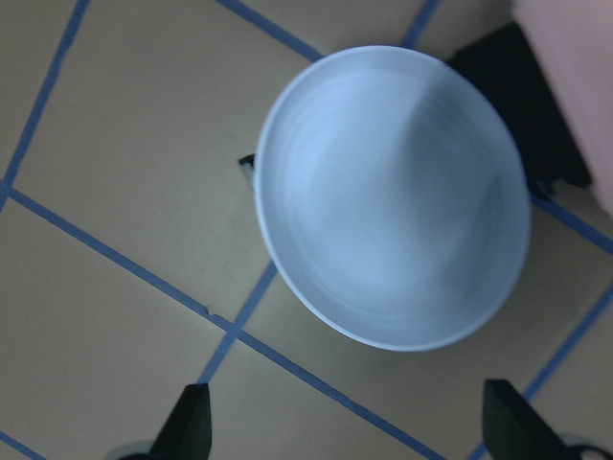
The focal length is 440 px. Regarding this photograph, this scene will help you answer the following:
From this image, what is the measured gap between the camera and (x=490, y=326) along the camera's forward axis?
37.3 cm

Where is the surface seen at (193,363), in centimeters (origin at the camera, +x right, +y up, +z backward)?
(-10.5, -12.0, -40.4)

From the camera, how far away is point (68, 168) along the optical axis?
375 mm

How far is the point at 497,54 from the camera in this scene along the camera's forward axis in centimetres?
31.8

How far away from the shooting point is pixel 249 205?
1.210 ft

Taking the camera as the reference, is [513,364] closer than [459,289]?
No

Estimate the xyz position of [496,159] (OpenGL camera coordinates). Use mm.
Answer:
(133, 51, -314)

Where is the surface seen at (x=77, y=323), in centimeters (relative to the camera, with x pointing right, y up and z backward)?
(-21.2, -8.4, -40.6)

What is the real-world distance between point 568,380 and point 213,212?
0.33m

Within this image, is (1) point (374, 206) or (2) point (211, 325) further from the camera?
(2) point (211, 325)

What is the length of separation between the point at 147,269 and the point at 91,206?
0.236ft

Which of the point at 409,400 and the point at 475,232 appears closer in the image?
the point at 475,232

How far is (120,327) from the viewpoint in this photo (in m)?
0.40

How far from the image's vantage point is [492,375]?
0.38 metres

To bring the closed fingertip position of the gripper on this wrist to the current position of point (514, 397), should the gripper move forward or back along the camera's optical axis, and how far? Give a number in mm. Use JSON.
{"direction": "back", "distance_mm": 30}

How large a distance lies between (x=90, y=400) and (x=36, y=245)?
15.4cm

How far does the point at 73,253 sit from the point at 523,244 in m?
0.37

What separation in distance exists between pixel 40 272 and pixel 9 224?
0.05 metres

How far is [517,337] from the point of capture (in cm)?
37.3

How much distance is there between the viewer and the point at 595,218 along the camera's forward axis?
0.35m

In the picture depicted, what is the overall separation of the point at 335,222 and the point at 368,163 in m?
0.05

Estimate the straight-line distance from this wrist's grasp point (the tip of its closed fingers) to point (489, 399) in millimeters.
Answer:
49

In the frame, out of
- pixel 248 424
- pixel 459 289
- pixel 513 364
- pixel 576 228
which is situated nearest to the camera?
pixel 459 289

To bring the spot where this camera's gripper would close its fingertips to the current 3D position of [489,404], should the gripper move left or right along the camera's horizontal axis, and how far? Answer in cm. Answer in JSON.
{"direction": "right", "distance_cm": 4.4}

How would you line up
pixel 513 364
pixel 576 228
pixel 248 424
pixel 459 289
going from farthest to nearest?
pixel 248 424 → pixel 513 364 → pixel 576 228 → pixel 459 289

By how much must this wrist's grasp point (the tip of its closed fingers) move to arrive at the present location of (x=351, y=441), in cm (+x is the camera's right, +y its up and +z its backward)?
(2.6, -13.5, -24.7)

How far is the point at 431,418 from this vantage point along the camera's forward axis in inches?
15.58
